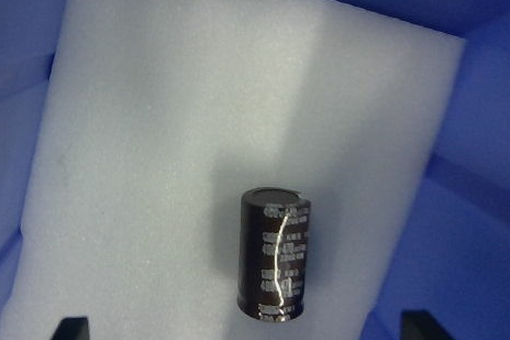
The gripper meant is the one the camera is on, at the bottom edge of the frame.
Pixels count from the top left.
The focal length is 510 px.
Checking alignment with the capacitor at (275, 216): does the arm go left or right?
right

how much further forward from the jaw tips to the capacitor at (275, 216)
~7.3 centimetres

